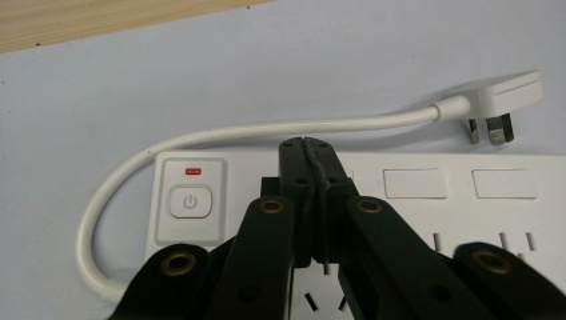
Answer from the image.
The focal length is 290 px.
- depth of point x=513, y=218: 13 centimetres
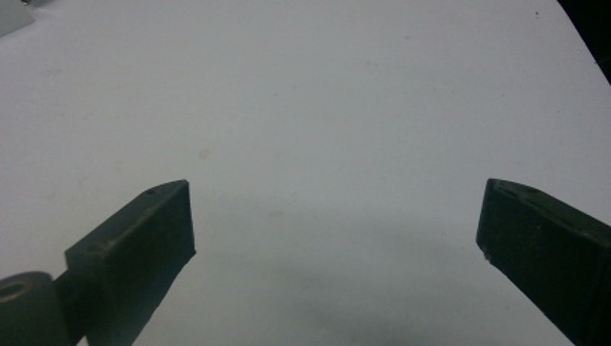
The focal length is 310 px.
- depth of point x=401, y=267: 14 centimetres
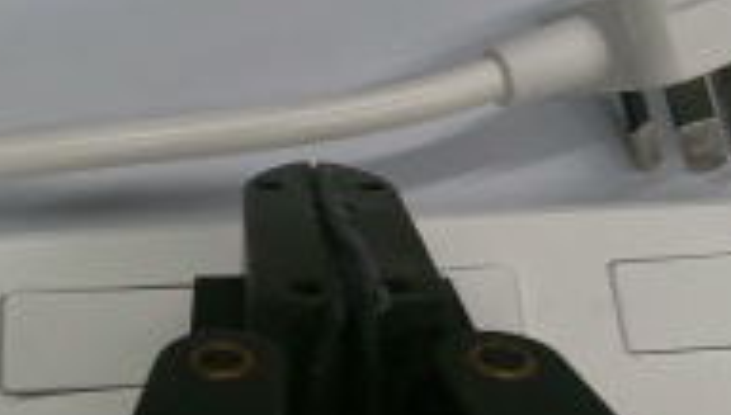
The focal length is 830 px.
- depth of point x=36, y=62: 15 centimetres
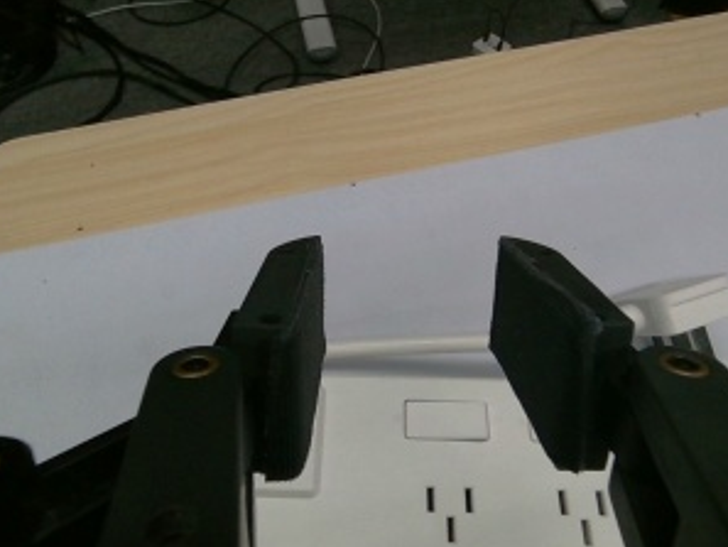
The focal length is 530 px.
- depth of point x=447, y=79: 35 centimetres
